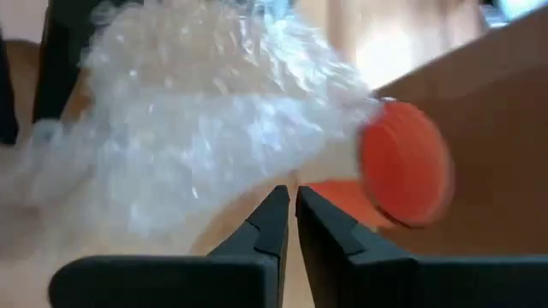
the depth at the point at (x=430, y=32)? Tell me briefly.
Approximately 0.349 metres.
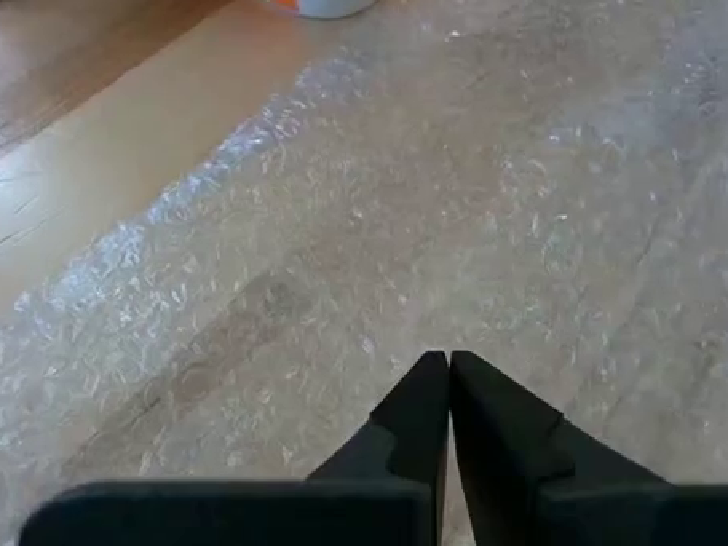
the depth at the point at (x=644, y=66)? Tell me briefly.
Approximately 0.210 metres.
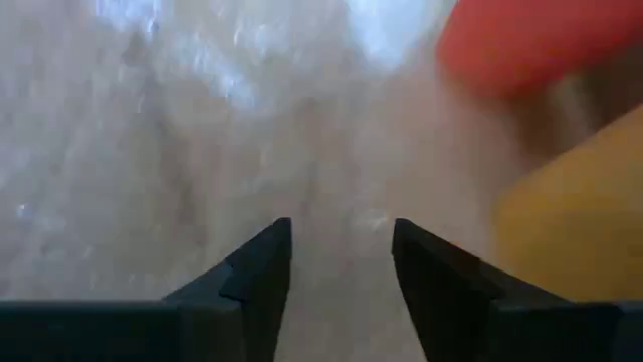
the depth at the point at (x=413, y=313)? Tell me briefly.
Approximately 0.090 metres.
